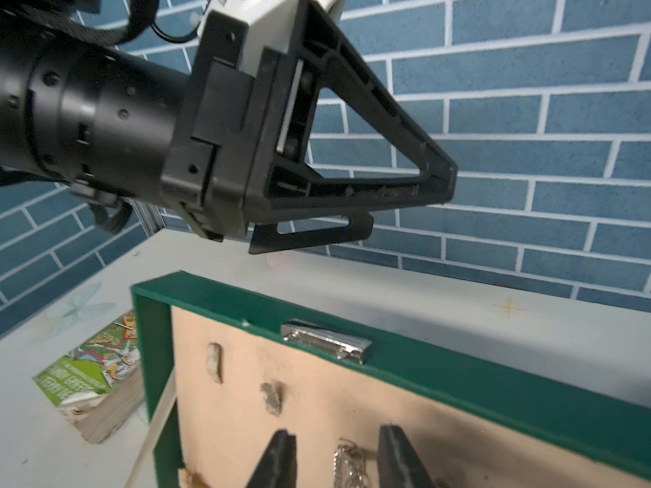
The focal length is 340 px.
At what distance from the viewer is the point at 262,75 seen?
0.125 meters

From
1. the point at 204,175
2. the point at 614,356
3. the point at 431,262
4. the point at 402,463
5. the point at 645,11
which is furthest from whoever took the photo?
the point at 431,262

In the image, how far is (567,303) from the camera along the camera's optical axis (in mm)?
398

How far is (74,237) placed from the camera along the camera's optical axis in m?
0.641

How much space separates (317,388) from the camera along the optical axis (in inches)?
5.79

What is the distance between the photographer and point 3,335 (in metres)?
0.565

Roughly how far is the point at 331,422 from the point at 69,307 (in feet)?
1.854

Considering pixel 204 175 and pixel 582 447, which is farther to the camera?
pixel 204 175

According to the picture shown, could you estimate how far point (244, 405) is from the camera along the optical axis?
0.572 ft

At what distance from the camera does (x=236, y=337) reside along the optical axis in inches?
6.61

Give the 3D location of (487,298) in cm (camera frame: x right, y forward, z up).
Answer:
(20.3, 43.0, -6.4)

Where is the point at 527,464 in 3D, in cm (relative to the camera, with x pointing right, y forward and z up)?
(6.2, 10.5, -6.3)

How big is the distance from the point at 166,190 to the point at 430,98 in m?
0.331

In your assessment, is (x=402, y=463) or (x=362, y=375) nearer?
(x=402, y=463)

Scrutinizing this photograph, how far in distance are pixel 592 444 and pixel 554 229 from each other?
1.192ft

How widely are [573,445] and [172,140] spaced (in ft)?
0.477

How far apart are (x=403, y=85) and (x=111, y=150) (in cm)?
32.7

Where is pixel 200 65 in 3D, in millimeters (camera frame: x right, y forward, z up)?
(-45, 126, 61)

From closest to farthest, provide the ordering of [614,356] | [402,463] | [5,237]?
[402,463], [614,356], [5,237]

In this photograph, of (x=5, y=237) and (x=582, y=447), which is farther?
(x=5, y=237)

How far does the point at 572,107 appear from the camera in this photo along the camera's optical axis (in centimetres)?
32.1

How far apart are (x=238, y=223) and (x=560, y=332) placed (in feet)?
1.262

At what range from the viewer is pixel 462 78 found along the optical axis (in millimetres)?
351
